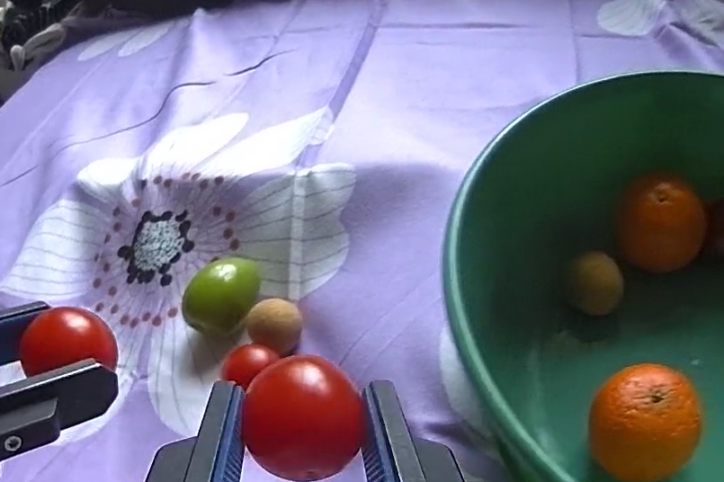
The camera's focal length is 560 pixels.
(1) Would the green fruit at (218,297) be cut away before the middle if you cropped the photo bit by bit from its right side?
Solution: no
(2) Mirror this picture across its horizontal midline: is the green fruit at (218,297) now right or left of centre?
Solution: left
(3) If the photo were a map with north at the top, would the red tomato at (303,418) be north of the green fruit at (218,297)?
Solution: no
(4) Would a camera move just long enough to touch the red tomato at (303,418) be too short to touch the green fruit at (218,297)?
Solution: yes
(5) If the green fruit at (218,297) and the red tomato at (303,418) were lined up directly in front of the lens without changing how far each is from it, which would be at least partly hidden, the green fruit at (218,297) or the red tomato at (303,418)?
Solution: the green fruit
